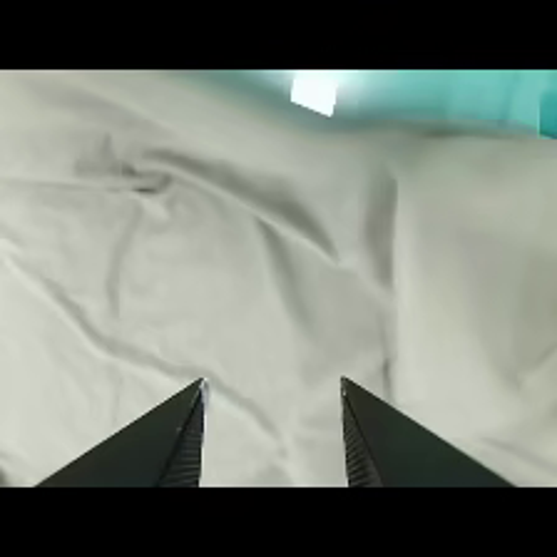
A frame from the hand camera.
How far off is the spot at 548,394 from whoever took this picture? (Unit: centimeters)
29.9
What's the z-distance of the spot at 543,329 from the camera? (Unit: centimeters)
29.4
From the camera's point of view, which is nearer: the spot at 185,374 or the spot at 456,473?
spot at 456,473
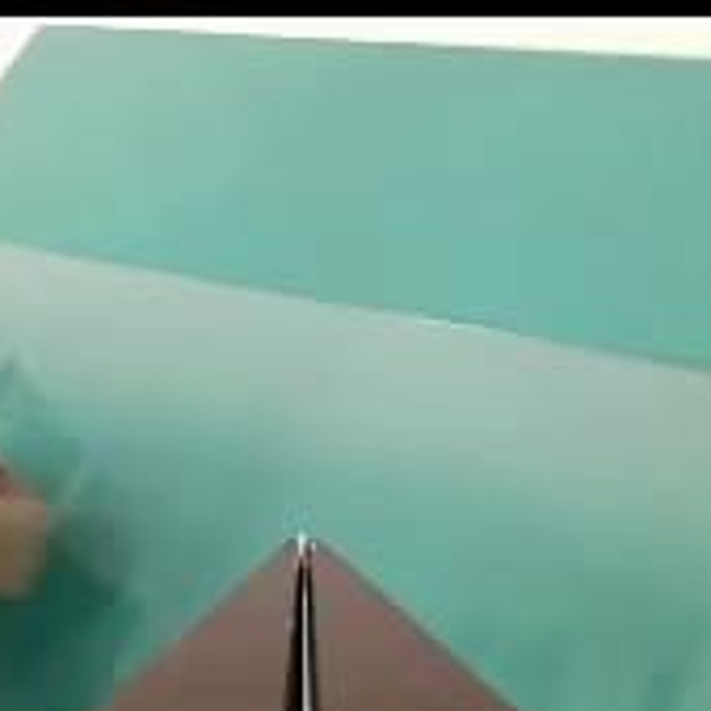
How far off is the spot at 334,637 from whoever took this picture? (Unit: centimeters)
12.6
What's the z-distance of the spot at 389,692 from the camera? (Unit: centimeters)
10.8
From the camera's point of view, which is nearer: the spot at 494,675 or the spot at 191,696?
spot at 191,696
